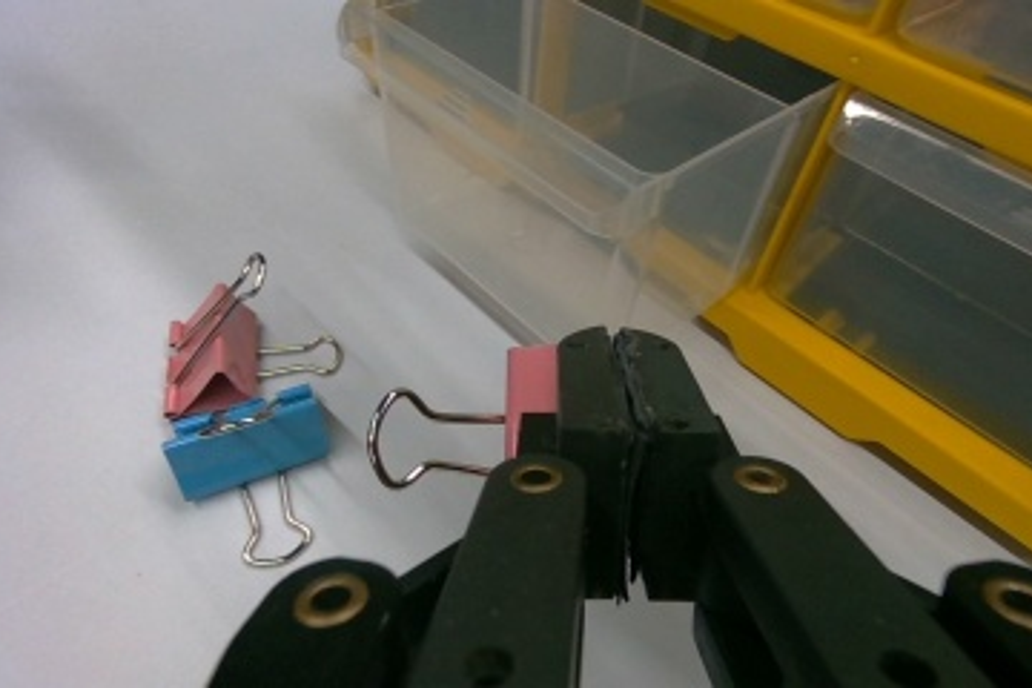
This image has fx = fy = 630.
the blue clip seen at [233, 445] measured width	2.3 cm
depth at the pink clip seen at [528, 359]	11.2 cm
